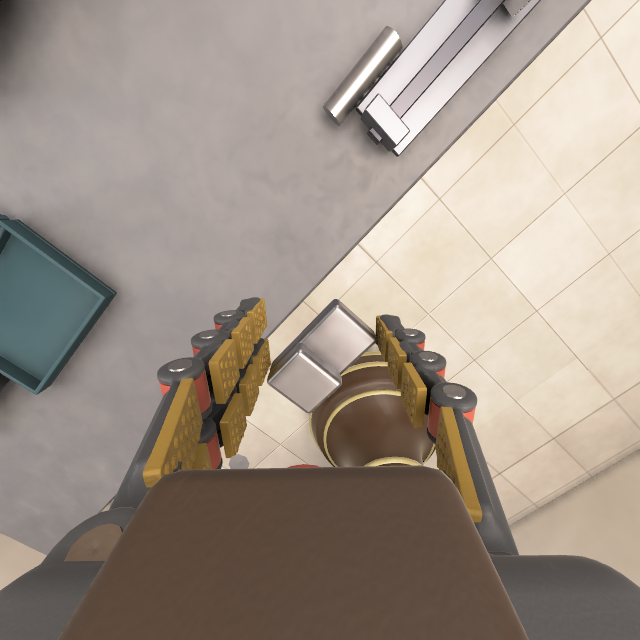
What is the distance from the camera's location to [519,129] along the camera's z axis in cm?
98.1

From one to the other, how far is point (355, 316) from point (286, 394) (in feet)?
0.195

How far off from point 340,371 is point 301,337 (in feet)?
0.102

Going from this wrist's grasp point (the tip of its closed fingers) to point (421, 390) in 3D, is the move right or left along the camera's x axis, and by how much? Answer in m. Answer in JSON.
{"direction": "right", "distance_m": 0.036}

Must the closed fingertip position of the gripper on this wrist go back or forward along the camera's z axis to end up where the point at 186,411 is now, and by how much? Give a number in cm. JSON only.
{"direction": "back", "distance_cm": 8.2}

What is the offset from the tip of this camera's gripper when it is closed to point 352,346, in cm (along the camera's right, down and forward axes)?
(1.8, 0.2, 0.7)

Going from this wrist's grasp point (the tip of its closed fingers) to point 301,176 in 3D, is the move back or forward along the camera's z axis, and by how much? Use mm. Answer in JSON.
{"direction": "forward", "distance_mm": 196}

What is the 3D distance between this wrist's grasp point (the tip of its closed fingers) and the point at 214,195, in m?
0.293

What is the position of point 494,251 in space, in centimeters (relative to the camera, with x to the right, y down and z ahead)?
(63.8, -25.1, 111.9)

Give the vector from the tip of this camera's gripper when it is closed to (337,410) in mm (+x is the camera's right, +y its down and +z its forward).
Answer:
(63, 317, 947)

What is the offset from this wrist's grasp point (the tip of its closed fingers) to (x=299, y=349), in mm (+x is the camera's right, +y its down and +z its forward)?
(-12, 3, -2)

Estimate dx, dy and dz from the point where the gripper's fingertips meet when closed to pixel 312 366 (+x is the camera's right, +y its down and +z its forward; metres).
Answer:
(-0.005, 0.012, -0.001)

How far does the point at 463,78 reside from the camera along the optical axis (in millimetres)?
324

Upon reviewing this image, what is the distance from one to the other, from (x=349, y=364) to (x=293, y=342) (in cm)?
3.6

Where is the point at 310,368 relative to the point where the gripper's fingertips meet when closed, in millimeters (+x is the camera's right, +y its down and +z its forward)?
(-6, 13, -1)

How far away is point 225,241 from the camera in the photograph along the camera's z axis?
39.2cm

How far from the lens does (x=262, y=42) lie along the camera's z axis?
31.9 centimetres

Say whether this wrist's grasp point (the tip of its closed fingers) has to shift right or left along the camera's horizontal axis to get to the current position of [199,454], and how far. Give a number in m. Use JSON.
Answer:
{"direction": "left", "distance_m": 0.041}

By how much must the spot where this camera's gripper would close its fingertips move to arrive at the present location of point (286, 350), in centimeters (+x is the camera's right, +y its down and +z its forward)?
(-2.1, 0.5, 1.4)

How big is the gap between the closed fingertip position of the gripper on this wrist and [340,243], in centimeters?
25.1
